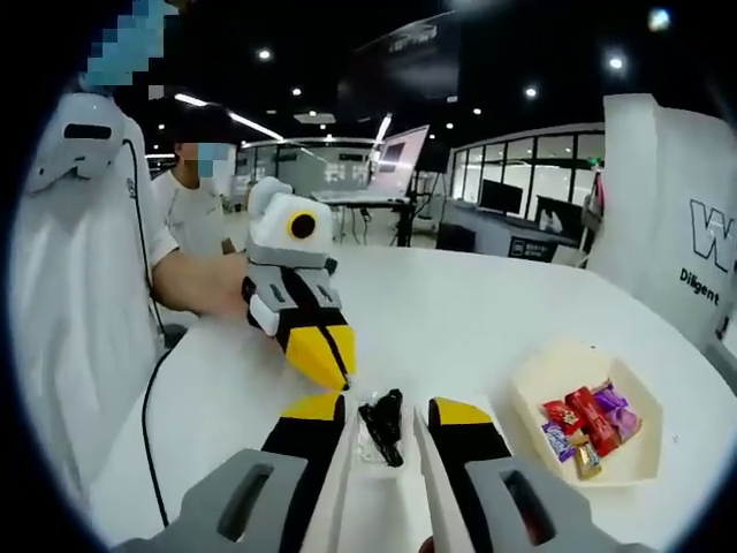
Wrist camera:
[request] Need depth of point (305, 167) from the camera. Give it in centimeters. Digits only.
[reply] 475.9
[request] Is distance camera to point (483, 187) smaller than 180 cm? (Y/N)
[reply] N.
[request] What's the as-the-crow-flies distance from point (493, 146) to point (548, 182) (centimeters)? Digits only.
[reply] 191.8
